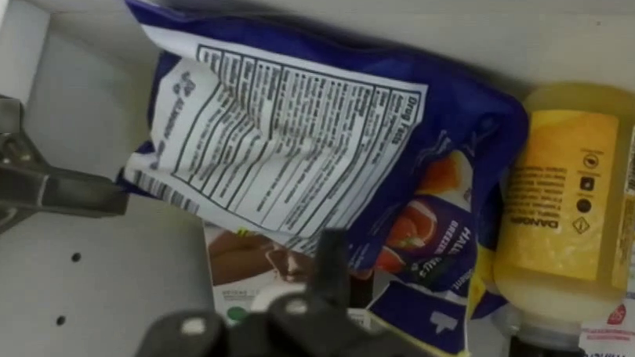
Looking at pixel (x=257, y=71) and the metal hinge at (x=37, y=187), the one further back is the metal hinge at (x=37, y=187).
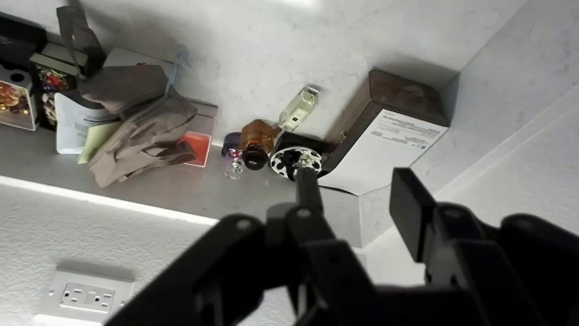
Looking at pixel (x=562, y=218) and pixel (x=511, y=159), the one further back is pixel (x=511, y=159).
